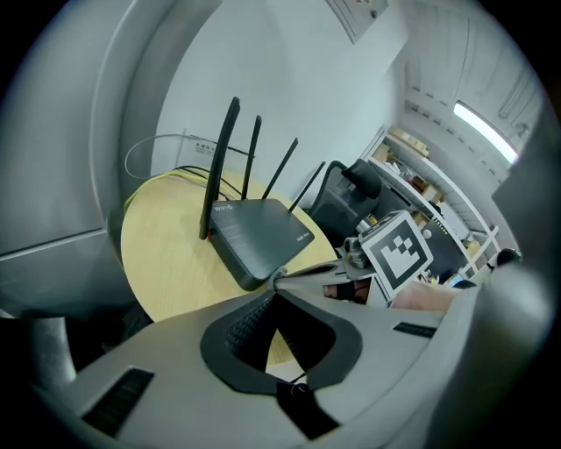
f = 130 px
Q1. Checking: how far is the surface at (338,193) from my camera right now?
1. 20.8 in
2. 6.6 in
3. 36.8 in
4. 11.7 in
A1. 3

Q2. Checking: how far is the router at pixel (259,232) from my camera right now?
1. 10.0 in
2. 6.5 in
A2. 1

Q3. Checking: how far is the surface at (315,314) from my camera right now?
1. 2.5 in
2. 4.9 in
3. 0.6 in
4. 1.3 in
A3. 1

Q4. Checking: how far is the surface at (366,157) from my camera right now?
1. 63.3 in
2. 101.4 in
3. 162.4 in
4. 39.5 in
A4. 1

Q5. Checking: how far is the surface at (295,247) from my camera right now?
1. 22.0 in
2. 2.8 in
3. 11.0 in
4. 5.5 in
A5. 3

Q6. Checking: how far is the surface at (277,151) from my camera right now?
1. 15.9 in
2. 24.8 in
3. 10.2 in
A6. 2

